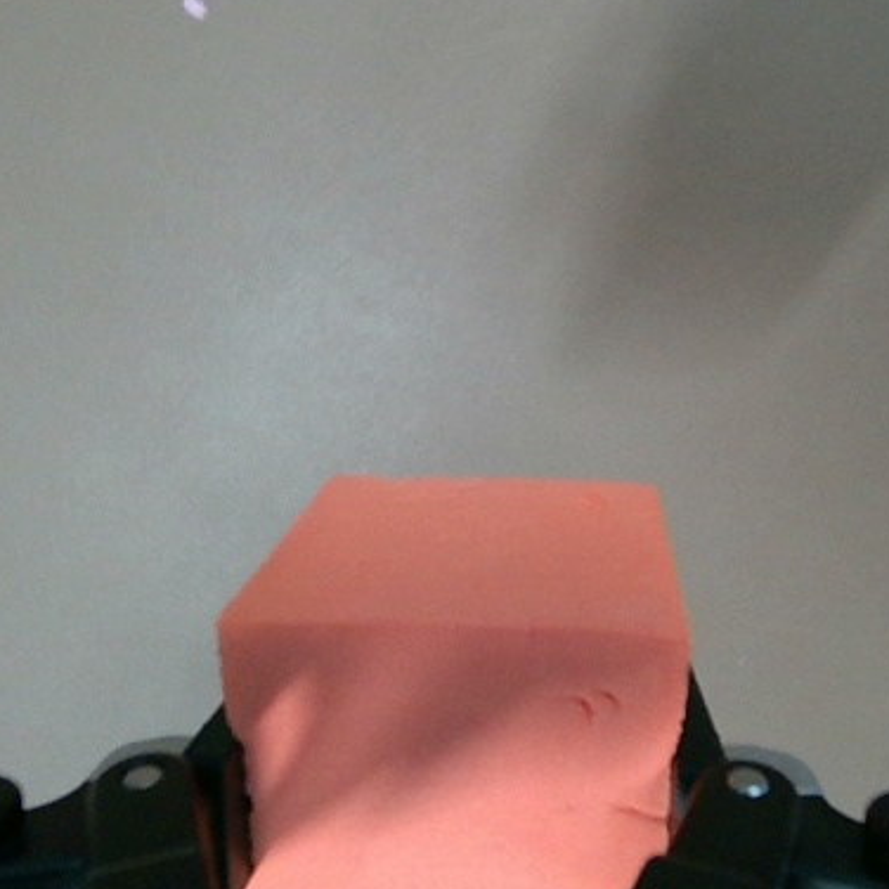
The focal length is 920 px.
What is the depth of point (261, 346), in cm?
33.9
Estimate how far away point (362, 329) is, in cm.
33.5
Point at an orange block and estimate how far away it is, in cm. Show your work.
Location: (455, 658)
Endpoints: (228, 704), (684, 704)
Span in the image = 684 - 228 = 456 px
Real span ≈ 6.0 cm
Depth = focal length × real span / span in the image = 920 × 6.0 / 456 = 12.1 cm
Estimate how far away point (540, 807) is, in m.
0.122
